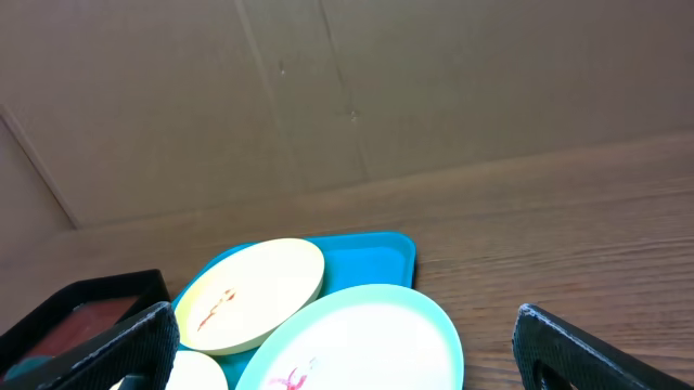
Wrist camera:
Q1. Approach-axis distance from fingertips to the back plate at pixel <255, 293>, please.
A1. Looks like 26.4 centimeters.

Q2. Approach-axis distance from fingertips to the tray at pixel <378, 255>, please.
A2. Looks like 28.5 centimeters.

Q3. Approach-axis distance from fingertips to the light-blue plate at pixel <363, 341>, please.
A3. Looks like 15.4 centimeters.

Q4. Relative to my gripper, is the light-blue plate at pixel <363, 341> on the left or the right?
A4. I'm going with right.

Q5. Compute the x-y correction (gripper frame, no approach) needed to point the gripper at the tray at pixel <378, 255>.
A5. Go 4.0 centimeters right and 17.3 centimeters down.

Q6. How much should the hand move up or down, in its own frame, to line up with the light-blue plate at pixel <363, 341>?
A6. Move the gripper 17.5 centimeters down.

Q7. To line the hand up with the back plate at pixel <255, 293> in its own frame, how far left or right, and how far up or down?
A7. You'd move 10.9 centimeters left and 21.5 centimeters down.

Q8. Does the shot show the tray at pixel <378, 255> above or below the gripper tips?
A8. In the shot, the tray at pixel <378, 255> is above the gripper tips.

